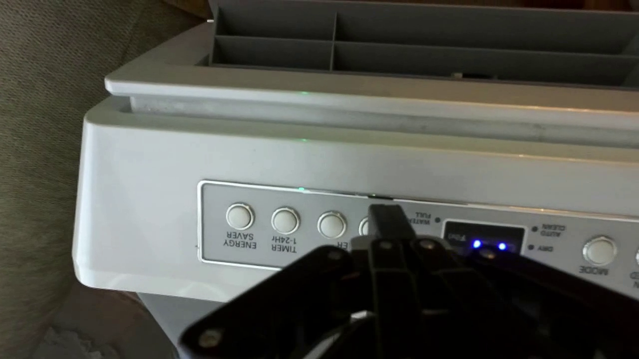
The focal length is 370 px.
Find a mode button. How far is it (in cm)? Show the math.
Position in the image: (600, 251)
Edge pixels: (593, 238), (606, 264)
Apparent span = √((606 − 593)² + (264 − 238)²) = 29 px
True span ≈ 1.6 cm
Distance = focal length × true span / apparent span = 370 × 1.6 / 29 = 20.4 cm
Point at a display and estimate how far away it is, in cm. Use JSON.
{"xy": [462, 232], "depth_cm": 19.3}
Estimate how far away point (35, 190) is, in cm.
39.1
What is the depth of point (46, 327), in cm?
60.6
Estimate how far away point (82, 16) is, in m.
0.30
